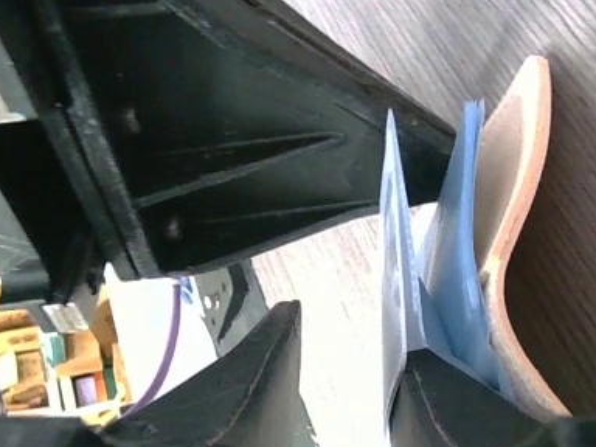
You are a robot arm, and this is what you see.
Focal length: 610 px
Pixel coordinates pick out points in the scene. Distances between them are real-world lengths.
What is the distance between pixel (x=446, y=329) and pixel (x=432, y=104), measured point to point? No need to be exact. 0.07 m
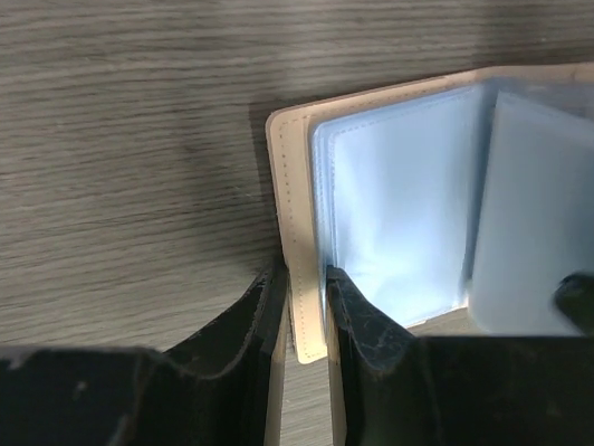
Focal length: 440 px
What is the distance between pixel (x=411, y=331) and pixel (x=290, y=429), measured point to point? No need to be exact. 0.07 m
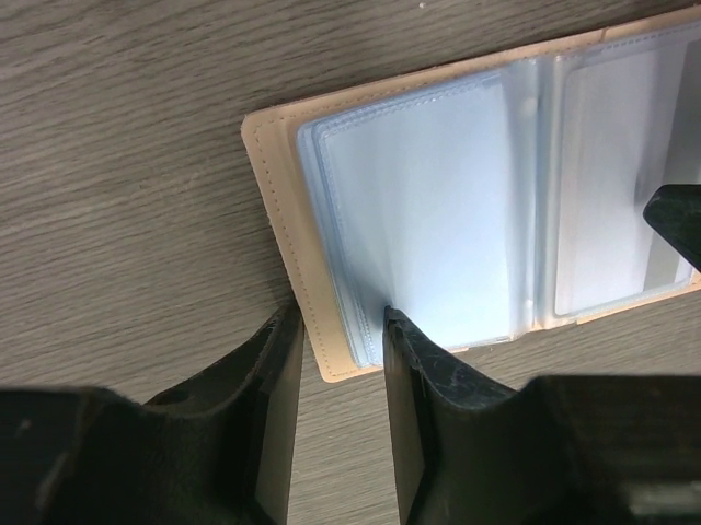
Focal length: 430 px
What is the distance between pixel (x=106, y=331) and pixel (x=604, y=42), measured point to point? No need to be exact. 0.18 m
